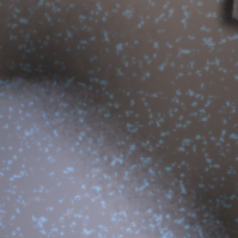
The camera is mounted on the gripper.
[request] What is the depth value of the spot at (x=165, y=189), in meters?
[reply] 0.18 m
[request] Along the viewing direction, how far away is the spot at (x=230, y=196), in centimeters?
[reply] 18 cm
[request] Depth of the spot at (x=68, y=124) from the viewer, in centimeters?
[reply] 17 cm
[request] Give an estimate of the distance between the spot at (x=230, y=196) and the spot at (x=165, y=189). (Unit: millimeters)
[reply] 20 mm
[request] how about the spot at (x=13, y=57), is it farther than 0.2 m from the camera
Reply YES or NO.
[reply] NO
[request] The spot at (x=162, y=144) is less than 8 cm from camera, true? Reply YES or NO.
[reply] NO
